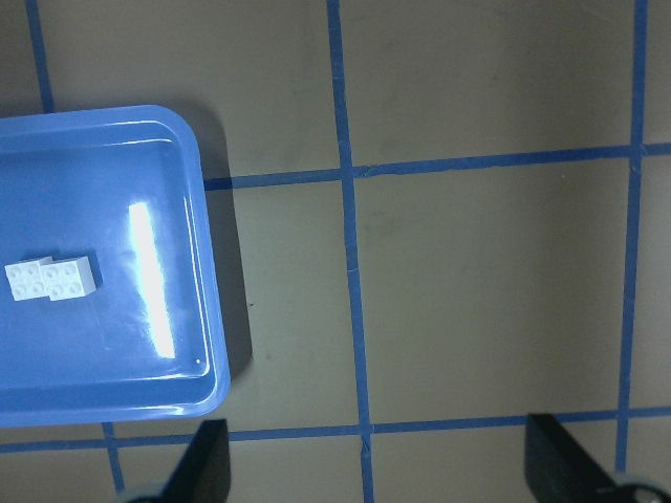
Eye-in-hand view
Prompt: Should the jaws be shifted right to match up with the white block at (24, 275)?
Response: no

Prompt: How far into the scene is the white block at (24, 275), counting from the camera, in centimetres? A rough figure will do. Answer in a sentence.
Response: The z-distance from the camera to the white block at (24, 275) is 42 cm.

